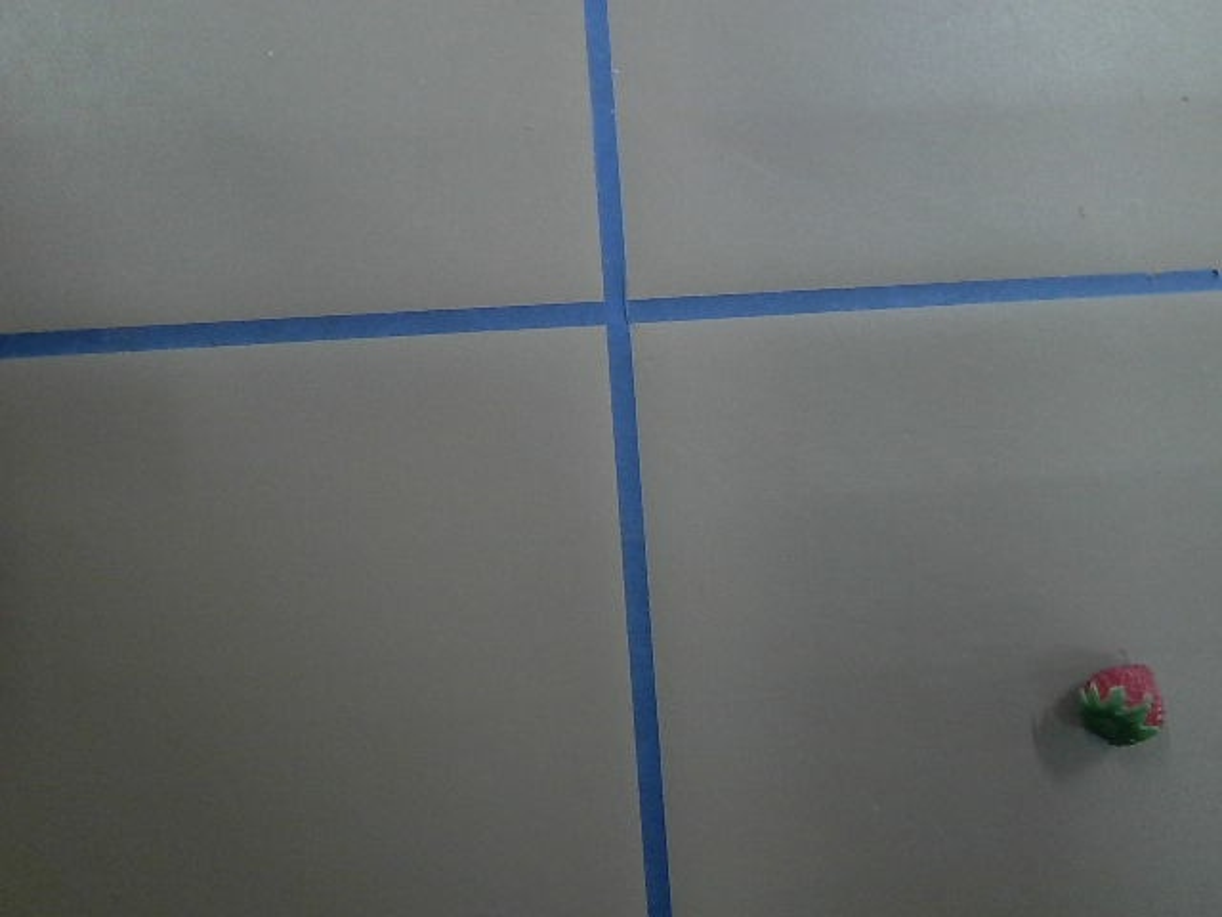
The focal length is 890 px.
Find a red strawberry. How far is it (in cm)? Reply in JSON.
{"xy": [1121, 698], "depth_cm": 34.9}
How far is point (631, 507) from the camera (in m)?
0.365
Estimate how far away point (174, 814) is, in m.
0.348
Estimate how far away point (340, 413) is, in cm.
35.7
